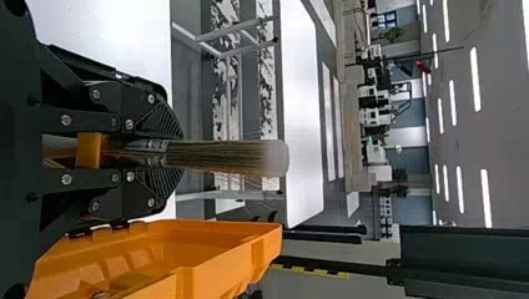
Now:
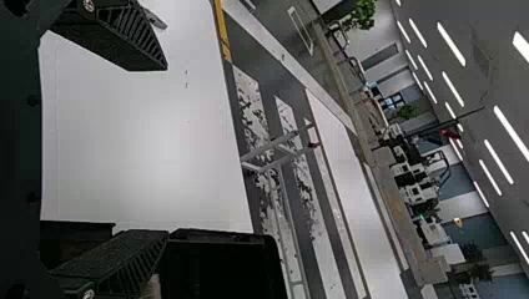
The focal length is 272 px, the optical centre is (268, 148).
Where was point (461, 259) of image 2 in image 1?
[388, 178]
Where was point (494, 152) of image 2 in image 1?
[453, 94]
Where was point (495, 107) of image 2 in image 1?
[473, 49]
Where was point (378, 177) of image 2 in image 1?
[343, 94]
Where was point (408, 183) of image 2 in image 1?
[369, 106]
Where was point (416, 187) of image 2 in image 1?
[374, 111]
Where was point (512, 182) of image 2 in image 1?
[454, 124]
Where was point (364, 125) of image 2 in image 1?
[347, 37]
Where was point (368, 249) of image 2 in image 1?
[298, 146]
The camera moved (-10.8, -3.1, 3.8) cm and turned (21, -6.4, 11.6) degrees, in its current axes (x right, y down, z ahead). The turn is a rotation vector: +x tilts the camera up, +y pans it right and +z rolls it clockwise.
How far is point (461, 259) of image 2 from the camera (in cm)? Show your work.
Same point in image 1: (388, 178)
Lens distortion: small
Corrected for the turn = (388, 178) rotated by (-21, 6.4, -11.6) degrees = (457, 259)
Shift in x = 457 − 461 = -4 px, too small to triangulate
Estimated depth ≈ 839.0 cm
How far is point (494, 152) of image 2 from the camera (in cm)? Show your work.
Same point in image 1: (453, 94)
Lens distortion: small
Corrected for the turn = (453, 94) rotated by (-21, 6.4, -11.6) degrees = (489, 152)
Shift in x = 489 − 494 = -5 px, too small to triangulate
Estimated depth ≈ 650.1 cm
